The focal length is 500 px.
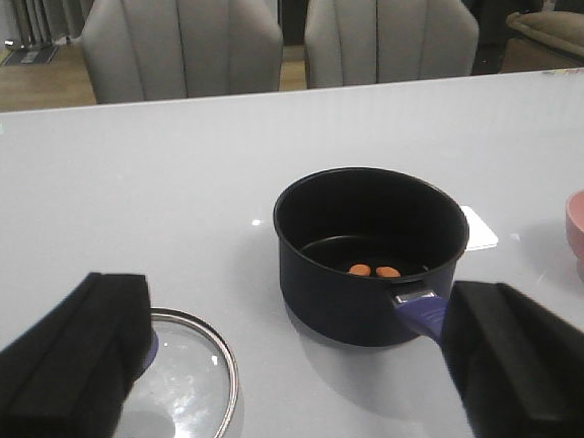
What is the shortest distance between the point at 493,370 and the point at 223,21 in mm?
1289

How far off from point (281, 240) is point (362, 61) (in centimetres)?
106.3

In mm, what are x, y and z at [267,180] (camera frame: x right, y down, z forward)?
(-33, -50, 652)

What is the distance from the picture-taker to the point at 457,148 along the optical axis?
734mm

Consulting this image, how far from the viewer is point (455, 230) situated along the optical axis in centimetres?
43.2

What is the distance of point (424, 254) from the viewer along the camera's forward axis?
48.5 cm

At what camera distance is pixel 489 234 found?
0.56 meters

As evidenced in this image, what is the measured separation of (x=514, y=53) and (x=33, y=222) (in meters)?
1.72

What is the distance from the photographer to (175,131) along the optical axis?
77.2 cm

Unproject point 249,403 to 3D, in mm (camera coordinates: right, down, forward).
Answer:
(-32, 140, 389)

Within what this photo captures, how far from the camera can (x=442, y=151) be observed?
72.4cm

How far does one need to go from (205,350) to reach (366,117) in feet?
1.73

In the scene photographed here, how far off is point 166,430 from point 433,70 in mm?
1231

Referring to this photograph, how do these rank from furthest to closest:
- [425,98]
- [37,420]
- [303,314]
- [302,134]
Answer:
[425,98] → [302,134] → [303,314] → [37,420]

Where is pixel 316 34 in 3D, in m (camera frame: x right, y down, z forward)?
(0.062, -0.456, 1.215)

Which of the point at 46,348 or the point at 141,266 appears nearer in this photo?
the point at 46,348

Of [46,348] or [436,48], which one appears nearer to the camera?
[46,348]

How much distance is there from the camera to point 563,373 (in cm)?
7.7

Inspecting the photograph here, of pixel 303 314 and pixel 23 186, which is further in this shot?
pixel 23 186

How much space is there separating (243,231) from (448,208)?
0.743 feet

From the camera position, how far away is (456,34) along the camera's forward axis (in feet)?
4.25

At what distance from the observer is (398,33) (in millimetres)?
1341

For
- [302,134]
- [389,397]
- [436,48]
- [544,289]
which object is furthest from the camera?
[436,48]
